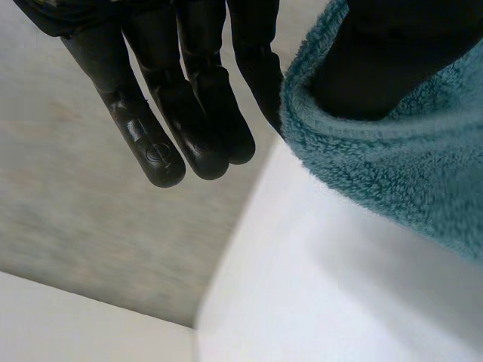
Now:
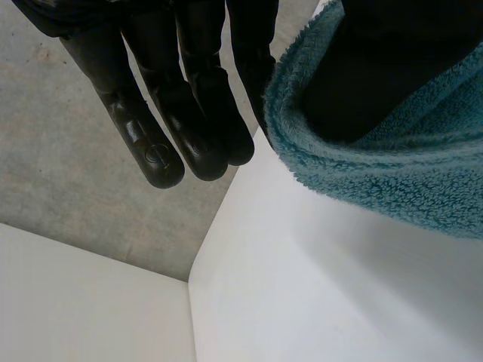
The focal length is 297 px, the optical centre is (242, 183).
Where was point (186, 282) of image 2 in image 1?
[192, 329]
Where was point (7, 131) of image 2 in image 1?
[20, 183]
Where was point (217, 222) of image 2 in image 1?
[223, 267]
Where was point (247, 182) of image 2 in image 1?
[252, 228]
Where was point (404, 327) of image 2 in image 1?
out of view
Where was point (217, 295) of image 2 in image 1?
[224, 348]
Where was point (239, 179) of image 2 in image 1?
[244, 223]
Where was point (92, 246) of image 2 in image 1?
[98, 293]
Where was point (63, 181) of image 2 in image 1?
[71, 229]
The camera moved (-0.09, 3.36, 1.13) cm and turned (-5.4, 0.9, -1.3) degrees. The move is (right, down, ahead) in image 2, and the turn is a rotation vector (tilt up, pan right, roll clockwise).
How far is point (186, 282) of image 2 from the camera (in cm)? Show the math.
In image 1: (192, 329)
Lens distortion: small
With the camera's turn undone = (192, 329) rotated by (5.4, -0.9, 1.3) degrees = (186, 295)
Parallax in y = 295 - 282 = 13 px
Pixels from centre = 295 - 183 = 112 px
Depth = (focal length * move down - pixels from centre * move ahead) / parallax = (297 * 3.36 - 112 * 1.13) / 13 = (997.92 - 126.56) / 13 = 871.36 / 13 = 67.0 cm
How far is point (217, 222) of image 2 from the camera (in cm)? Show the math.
In image 1: (223, 267)
Lens distortion: small
With the camera's turn undone = (223, 267) rotated by (5.4, -0.9, 1.3) degrees = (217, 237)
Parallax in y = 237 - 222 = 15 px
Pixels from centre = 237 - 183 = 54 px
Depth = (focal length * move down - pixels from centre * move ahead) / parallax = (297 * 3.36 - 54 * 1.13) / 15 = (997.92 - 61.02) / 15 = 936.9 / 15 = 62.5 cm
